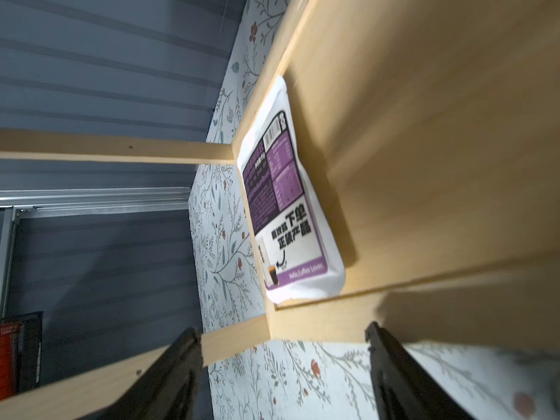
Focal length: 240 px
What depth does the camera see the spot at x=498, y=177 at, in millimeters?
Estimated at 64 millimeters.
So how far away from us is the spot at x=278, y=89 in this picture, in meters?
Approximately 0.158 meters.
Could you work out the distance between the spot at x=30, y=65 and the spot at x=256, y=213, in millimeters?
I'd say 387 millimeters.
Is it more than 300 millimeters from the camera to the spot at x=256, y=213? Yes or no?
no
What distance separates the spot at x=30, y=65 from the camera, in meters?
Approximately 0.320 meters.
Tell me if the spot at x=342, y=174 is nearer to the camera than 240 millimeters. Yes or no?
yes
